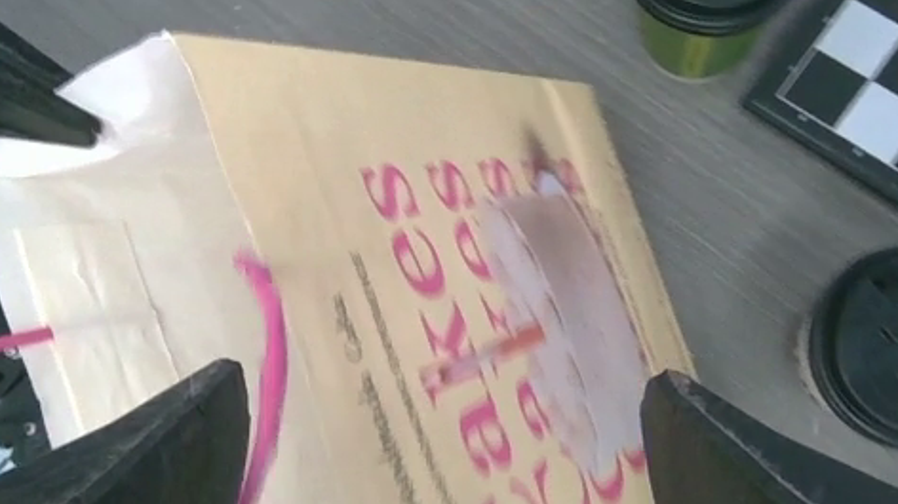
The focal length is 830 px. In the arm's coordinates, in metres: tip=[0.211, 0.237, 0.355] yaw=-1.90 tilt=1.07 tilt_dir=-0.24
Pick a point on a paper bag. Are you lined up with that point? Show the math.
Paper bag: pixel (320, 158)
Spot straight below the gripper: (505, 400)
Gap right in the picture ≈ -0.046 m
Gap up in the picture ≈ 0.066 m
Picture right, in the arm's axes = (cos(yaw), sin(yaw)) = (cos(-1.90), sin(-1.90)) = (-0.323, -0.946)
Picture up, in the arm's axes = (-sin(yaw), cos(yaw)) = (0.946, -0.323)
Move = gap right × picture right + gap up × picture up = -0.046 × (-0.323, -0.946) + 0.066 × (0.946, -0.323) = (0.077, 0.022) m
New position = tip + move = (0.211, 0.237) + (0.077, 0.022) = (0.288, 0.259) m
Length of the move = √(0.077² + 0.022²) = 0.080 m
Lined up (within 0.02 m)? 0.080 ≥ 0.02, so no
